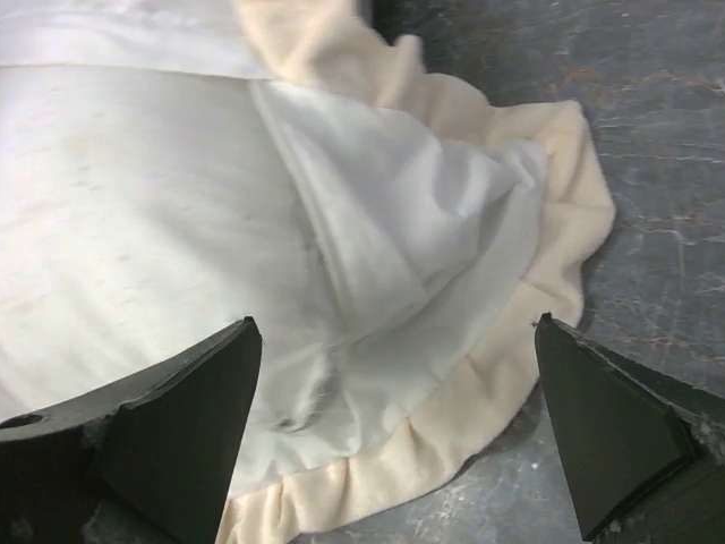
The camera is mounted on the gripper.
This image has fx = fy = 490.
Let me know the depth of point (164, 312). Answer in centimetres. around 20.1 cm
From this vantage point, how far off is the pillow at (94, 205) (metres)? around 0.201 m
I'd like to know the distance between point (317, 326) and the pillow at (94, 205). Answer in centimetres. around 10.0 cm
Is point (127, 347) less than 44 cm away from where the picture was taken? yes
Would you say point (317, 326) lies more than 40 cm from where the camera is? no
